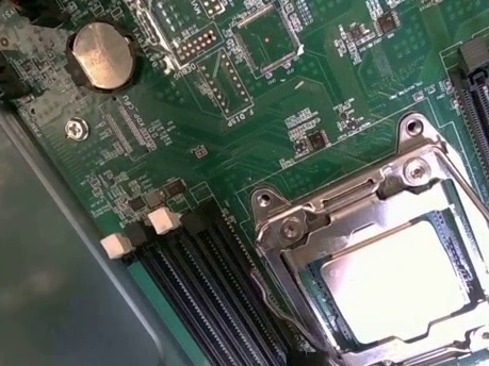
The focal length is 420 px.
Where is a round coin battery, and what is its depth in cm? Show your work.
Location: (103, 56)
Endpoints: (82, 69), (129, 39)
Size in the image = sqrt((129 - 82)**2 + (69 - 39)**2) = 56 px
Actual size ~ 1.9 cm
Depth = focal length * actual size / size in the image = 420 * 1.9 / 56 = 14.2 cm
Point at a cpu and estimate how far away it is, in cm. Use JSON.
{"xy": [404, 277], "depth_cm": 14.9}
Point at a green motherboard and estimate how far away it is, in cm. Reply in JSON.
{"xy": [340, 70], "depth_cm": 13.3}
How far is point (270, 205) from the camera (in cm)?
15.1
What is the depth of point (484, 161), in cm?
13.7
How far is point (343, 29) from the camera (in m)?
0.128
